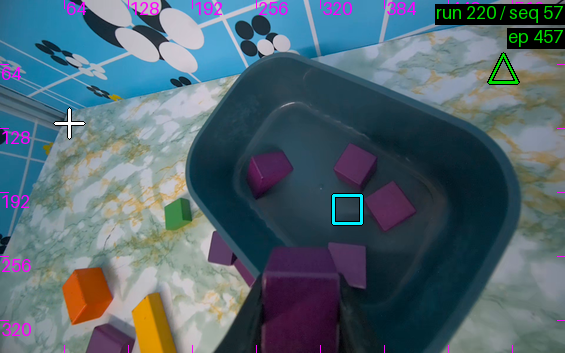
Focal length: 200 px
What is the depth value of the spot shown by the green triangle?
About 7.6 inches.

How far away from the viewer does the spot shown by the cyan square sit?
About 7.8 inches.

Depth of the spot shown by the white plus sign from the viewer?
About 17.5 inches.

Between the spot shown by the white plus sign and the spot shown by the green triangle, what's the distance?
About 29.8 inches.

